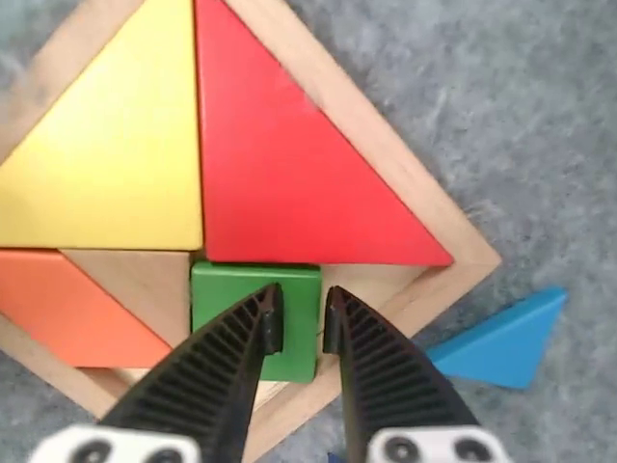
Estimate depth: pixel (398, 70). 120mm, roughly.
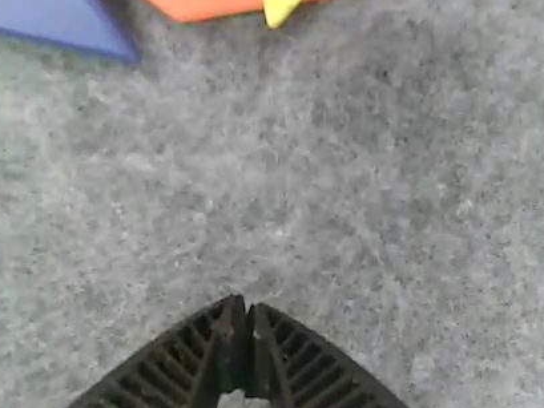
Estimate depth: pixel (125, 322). 129mm, roughly.
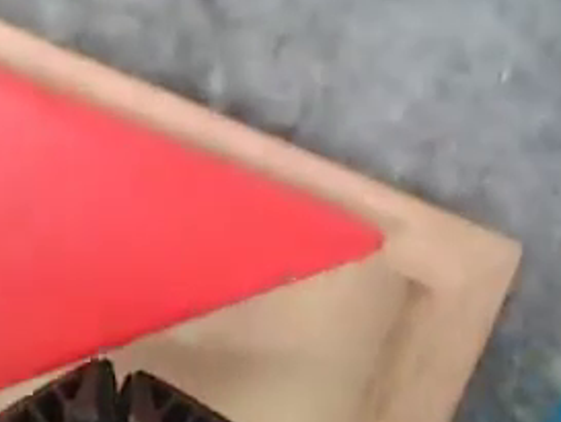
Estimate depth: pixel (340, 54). 138mm, roughly.
